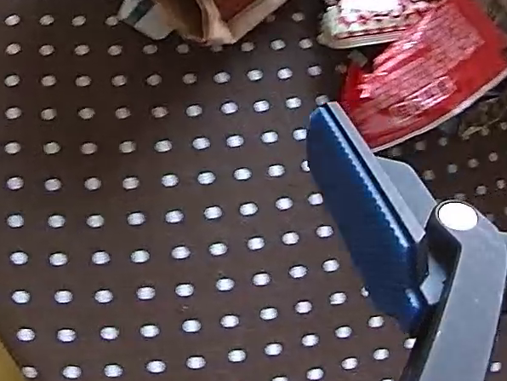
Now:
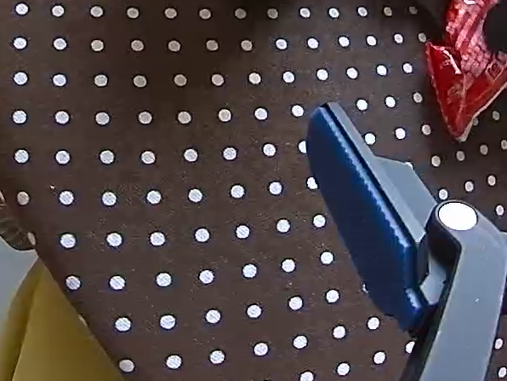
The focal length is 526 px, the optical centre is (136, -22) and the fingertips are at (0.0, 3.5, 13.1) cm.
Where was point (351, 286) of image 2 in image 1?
[293, 336]
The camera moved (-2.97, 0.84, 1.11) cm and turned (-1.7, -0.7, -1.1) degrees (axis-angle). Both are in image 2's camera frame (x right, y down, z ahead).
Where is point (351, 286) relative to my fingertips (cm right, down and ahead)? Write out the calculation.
Match in image 1: (293, 336)
Lens distortion: too large to triangulate
Depth by eye ≈ 13.1 cm
Right of the camera ≈ 6.6 cm
Down from the camera ≈ 9.5 cm
Offset = (right, down, depth) - fingertips = (6.6, 9.5, 13.1) - (0.0, 3.5, 13.1) = (6.6, 6.0, 0.0) cm
Between the fingers? no
